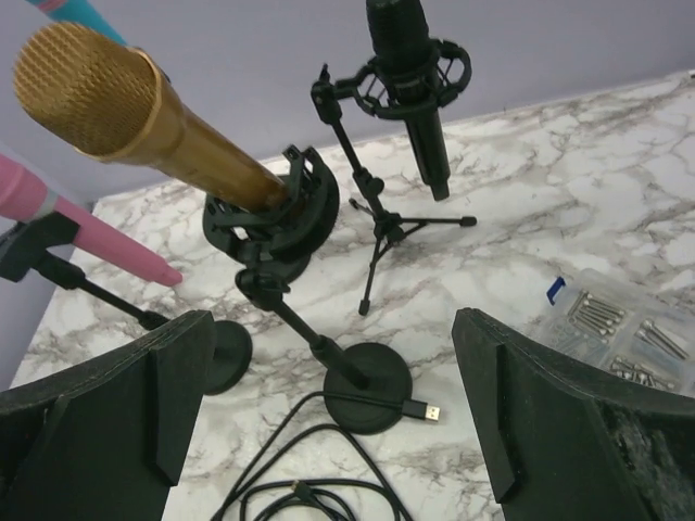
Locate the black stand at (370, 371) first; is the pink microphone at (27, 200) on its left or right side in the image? Left.
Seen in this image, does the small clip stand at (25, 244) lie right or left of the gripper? Left.
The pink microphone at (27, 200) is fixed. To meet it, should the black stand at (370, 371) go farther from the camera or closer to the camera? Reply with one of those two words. Closer.
